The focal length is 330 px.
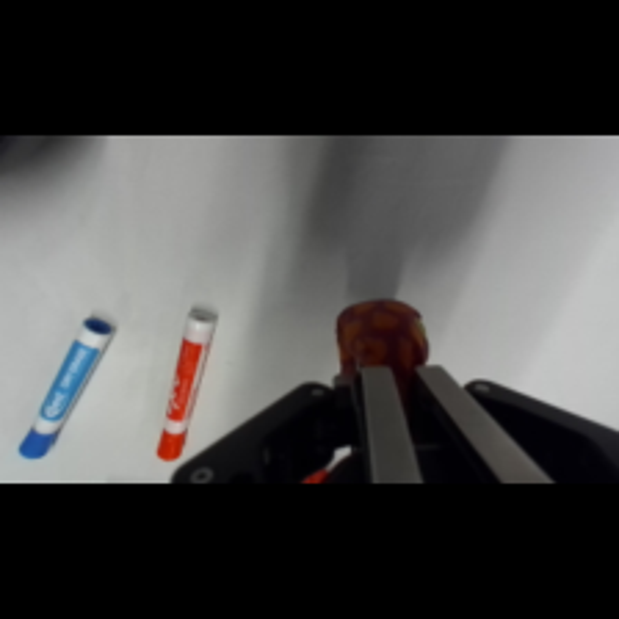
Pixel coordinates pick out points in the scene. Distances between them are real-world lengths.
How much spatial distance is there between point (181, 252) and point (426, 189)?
0.513ft

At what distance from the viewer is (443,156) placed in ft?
0.650

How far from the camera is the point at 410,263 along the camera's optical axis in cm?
21.9

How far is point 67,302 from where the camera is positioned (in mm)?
215

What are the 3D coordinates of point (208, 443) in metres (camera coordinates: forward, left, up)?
(0.257, 0.078, -0.100)

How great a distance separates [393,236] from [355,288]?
0.041m

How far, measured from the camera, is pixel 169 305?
0.718ft

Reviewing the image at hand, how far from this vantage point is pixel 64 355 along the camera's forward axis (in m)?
0.227

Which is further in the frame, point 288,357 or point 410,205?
point 288,357

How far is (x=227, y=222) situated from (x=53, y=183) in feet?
0.325

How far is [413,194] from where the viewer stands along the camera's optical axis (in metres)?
0.205

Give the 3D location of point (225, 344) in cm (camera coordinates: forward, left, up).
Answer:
(23.0, 5.9, -2.1)

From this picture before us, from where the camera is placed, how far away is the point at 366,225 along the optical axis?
0.209m

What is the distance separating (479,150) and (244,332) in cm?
18.5

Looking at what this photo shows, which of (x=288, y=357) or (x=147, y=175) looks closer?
(x=147, y=175)

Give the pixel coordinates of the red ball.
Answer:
(377, 335)

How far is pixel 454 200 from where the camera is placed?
0.680ft
